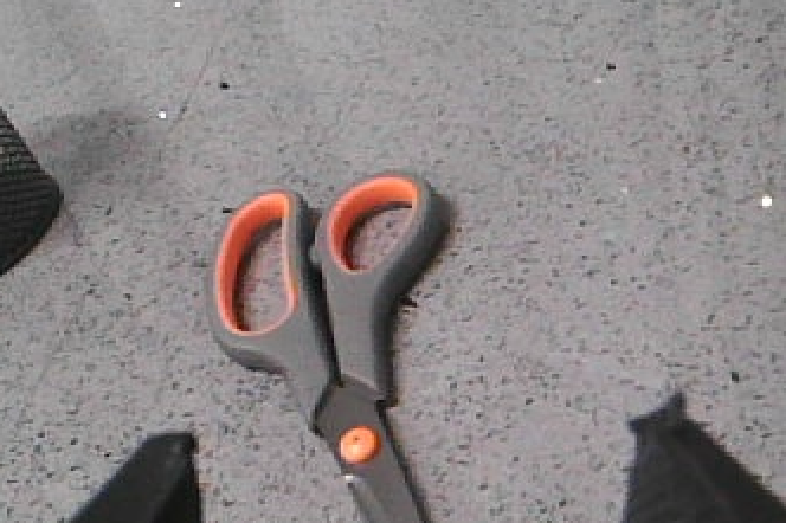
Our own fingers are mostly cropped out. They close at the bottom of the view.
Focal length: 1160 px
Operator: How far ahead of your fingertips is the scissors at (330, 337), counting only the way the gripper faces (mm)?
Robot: Around 200 millimeters
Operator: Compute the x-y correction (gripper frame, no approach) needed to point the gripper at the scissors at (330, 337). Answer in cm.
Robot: Left by 2.4 centimeters and down by 8.5 centimeters
